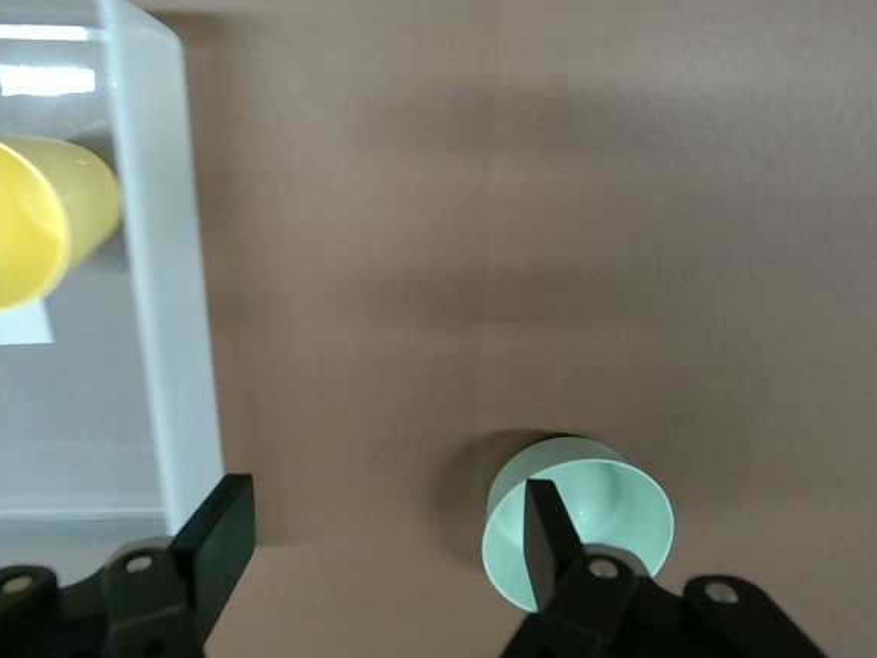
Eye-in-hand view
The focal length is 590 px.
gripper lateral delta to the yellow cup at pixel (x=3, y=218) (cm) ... 20.7 to the left
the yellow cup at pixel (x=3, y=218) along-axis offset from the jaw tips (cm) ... 14.4
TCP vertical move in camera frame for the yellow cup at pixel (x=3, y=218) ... up
